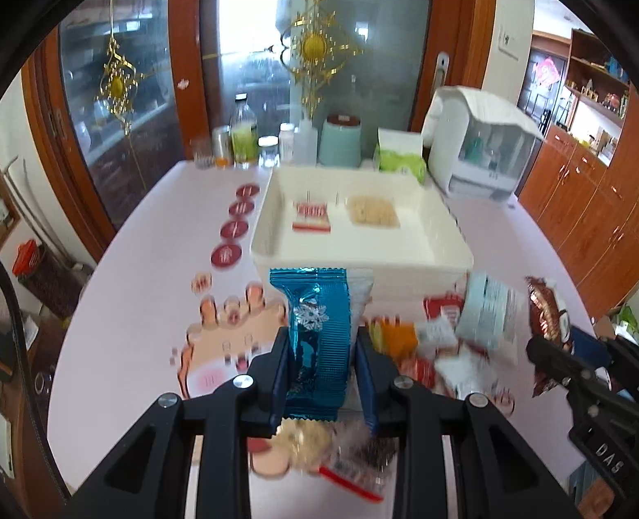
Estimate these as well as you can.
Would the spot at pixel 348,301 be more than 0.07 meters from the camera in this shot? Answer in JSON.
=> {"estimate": true}
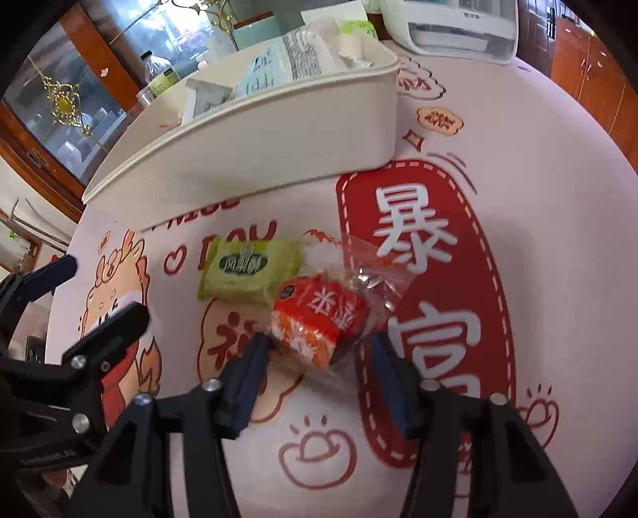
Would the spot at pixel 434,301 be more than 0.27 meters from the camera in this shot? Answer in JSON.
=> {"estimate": false}
